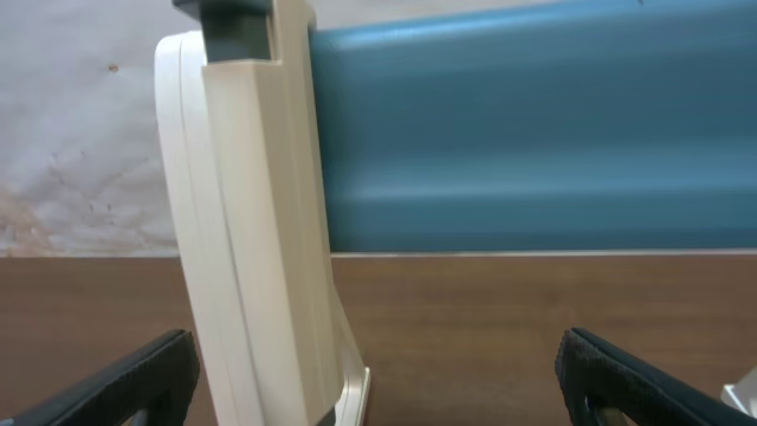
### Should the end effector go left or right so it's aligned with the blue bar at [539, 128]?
right

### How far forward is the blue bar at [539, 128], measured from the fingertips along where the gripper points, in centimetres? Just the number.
5.0

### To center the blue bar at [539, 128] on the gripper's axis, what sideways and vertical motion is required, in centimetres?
right 5.1, then up 4.0

